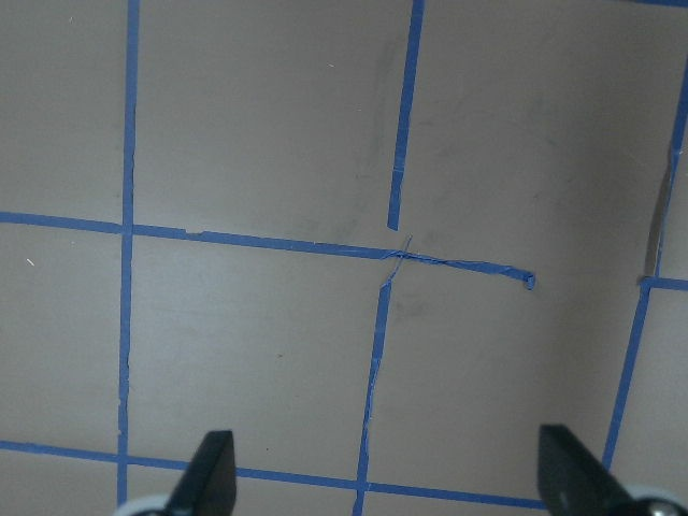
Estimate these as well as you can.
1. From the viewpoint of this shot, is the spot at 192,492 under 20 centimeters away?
Yep.
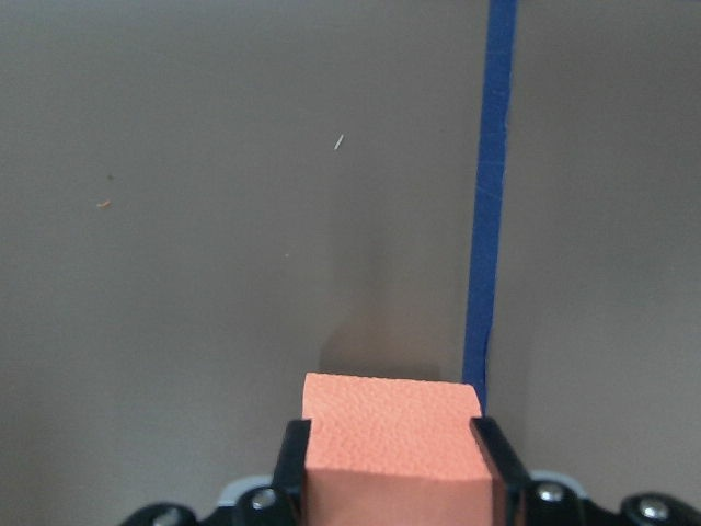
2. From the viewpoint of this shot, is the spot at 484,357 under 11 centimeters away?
Nope.
